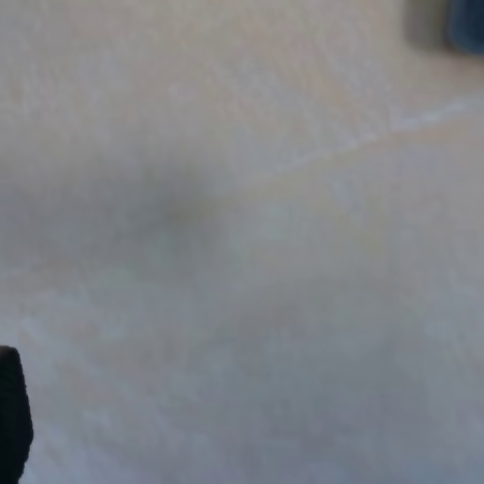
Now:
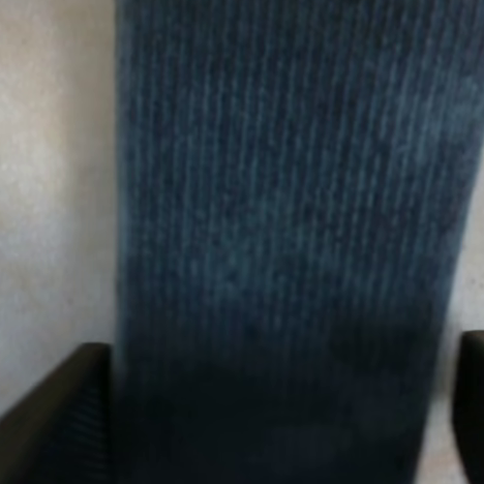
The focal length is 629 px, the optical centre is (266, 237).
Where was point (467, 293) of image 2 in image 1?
out of view
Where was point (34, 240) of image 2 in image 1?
out of view
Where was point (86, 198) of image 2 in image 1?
out of view
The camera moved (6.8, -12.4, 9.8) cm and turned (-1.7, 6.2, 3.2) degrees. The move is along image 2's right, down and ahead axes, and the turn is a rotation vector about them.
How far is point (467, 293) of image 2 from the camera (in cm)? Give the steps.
In image 1: out of view, so can't triangulate
Depth ≈ 12.7 cm
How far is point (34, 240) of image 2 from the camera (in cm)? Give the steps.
In image 1: out of view, so can't triangulate
Depth ≈ 12.5 cm
